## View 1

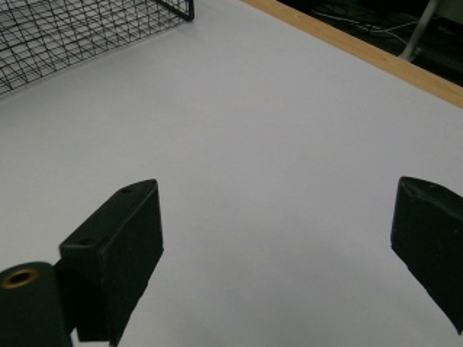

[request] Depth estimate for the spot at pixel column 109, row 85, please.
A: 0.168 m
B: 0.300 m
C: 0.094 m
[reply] B
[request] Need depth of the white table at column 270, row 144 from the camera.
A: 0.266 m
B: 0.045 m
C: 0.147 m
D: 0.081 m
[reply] A
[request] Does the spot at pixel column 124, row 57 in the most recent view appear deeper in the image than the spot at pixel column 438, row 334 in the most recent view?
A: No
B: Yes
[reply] B
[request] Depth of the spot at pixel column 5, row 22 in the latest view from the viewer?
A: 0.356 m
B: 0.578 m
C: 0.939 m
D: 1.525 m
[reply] A
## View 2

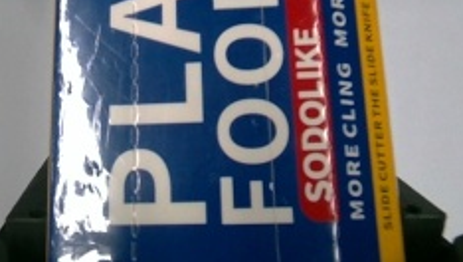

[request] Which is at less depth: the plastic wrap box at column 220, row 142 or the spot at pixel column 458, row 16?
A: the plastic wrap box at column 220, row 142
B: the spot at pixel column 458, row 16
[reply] A
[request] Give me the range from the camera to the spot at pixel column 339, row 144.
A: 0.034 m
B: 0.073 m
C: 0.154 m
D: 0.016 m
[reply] B
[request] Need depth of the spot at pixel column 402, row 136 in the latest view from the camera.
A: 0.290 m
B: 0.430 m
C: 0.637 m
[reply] A
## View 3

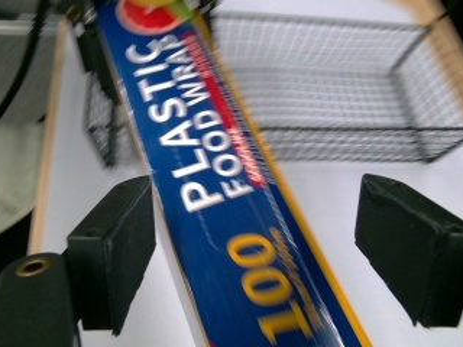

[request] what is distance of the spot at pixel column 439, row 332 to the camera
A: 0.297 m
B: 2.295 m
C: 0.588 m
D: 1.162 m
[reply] A
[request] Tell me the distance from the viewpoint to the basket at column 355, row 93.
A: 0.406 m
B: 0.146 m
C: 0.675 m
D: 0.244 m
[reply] A
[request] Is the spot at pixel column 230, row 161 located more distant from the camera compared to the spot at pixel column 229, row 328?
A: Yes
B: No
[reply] A
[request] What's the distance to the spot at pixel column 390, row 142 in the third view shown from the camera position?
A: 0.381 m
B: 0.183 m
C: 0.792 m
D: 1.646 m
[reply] A
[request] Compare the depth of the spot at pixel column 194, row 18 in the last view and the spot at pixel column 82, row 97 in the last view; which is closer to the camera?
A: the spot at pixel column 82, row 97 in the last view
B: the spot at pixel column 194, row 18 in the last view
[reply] B
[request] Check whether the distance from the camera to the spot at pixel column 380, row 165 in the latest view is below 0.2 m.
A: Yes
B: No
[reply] B
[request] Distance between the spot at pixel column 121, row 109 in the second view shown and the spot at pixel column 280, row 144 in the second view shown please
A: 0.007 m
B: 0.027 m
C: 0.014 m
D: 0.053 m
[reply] B
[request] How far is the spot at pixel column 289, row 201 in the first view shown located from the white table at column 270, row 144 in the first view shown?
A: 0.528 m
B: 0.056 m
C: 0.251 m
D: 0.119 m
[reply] B
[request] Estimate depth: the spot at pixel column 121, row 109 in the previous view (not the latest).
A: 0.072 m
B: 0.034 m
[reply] A
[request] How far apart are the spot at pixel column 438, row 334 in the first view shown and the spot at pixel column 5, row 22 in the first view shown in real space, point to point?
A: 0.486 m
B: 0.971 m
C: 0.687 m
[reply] A
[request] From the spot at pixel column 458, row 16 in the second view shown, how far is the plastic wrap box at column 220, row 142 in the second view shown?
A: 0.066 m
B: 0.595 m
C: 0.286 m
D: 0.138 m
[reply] C
